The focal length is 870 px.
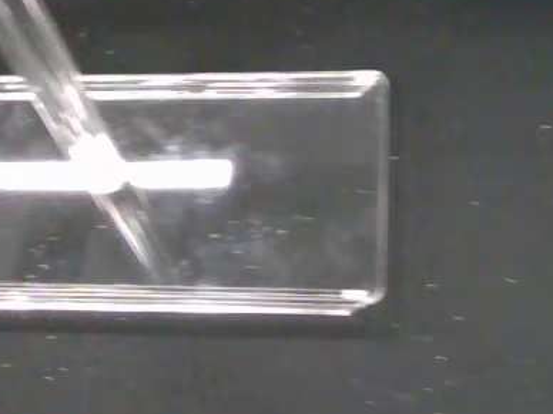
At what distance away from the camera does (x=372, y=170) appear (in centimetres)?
30.8

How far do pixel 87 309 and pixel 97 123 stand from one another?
2.49 inches

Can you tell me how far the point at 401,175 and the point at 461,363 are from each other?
7.3 cm

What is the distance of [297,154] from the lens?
0.315m

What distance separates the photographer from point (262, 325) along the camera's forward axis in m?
0.283

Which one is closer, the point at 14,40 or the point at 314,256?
the point at 14,40

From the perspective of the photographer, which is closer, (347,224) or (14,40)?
(14,40)

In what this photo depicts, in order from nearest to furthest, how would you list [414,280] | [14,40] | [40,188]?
1. [14,40]
2. [414,280]
3. [40,188]

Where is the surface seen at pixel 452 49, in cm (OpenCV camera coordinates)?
(6.8, -6.1, 33.6)

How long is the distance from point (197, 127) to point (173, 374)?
0.098m

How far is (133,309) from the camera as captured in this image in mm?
291

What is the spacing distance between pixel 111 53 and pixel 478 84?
148mm

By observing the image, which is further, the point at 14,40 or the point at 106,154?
the point at 106,154

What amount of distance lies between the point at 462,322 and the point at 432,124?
8.0 cm

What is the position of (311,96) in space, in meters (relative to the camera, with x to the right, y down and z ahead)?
(0.013, -0.042, 0.329)

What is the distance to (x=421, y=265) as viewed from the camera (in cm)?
28.7

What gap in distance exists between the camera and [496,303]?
0.904 feet

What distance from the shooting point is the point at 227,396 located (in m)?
0.271

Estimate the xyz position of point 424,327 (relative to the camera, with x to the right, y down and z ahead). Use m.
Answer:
(0.047, 0.038, 0.274)

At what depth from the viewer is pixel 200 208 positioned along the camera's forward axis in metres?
0.308

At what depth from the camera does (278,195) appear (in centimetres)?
30.7

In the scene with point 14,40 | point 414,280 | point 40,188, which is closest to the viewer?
point 14,40

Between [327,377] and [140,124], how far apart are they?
125mm
